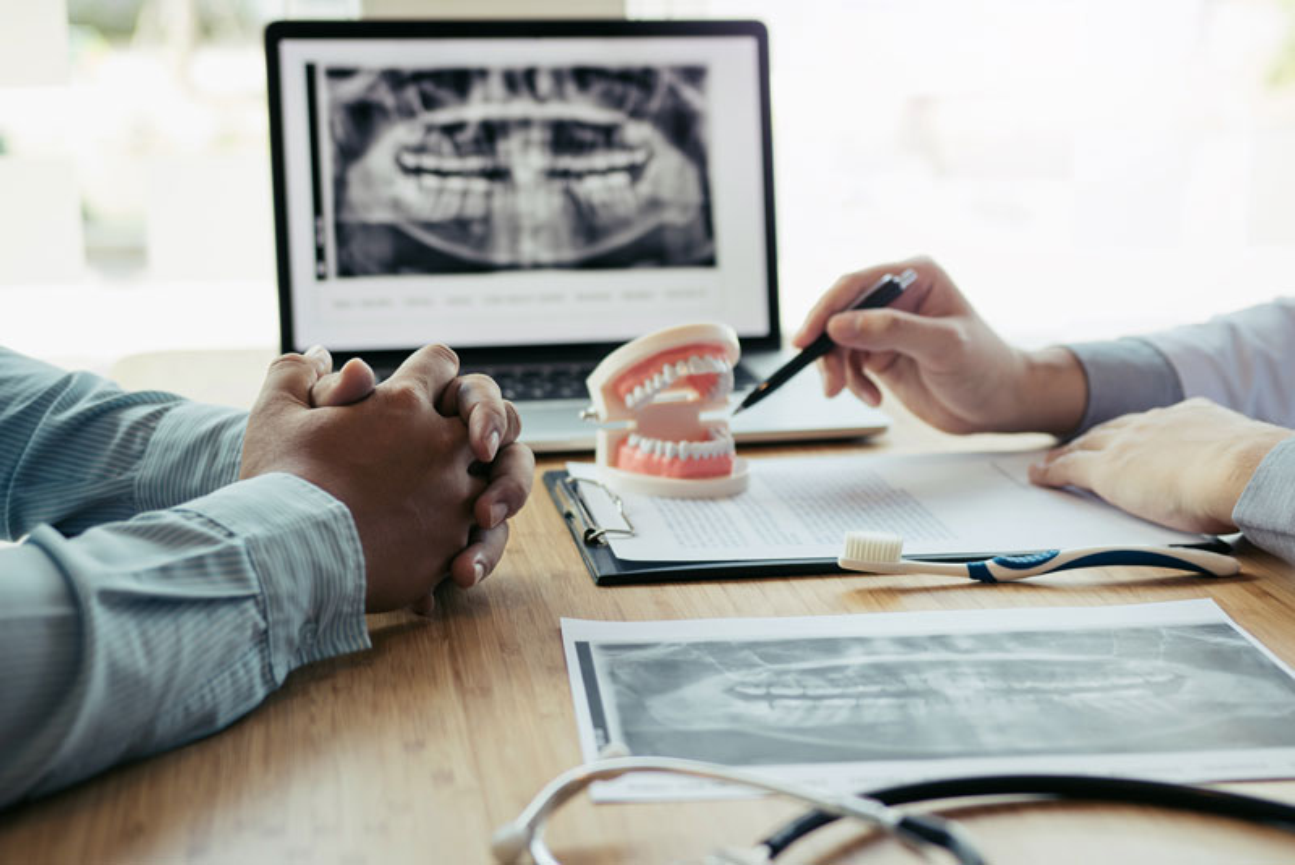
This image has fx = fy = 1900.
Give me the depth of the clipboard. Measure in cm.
83.4 centimeters.
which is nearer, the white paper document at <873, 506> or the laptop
The white paper document.
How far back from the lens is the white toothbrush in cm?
83.2 centimeters.
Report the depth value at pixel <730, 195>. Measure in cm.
122.5 centimeters.
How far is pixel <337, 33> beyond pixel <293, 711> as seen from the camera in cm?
46.9 centimeters.
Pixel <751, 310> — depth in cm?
122.6 centimeters.
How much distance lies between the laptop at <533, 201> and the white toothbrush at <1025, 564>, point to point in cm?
49.7 centimeters.
